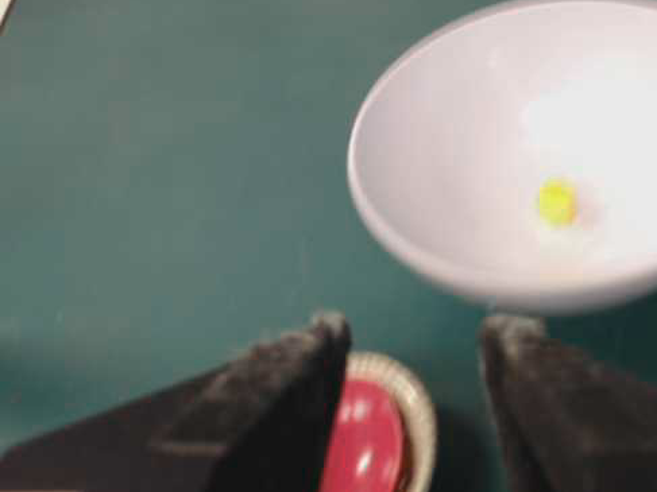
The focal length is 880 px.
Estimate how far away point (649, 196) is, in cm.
35.7
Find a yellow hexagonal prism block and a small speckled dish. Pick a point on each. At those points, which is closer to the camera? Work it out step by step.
Yellow hexagonal prism block: pixel (557, 202), depth ≈ 35.0 cm
Small speckled dish: pixel (410, 429), depth ≈ 30.1 cm
Depths: 30.1 < 35.0
Closer: small speckled dish
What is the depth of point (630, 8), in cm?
35.1
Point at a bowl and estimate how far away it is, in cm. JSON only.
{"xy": [447, 202], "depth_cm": 35.8}
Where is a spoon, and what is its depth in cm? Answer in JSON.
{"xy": [358, 479], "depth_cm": 29.3}
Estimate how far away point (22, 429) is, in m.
0.361
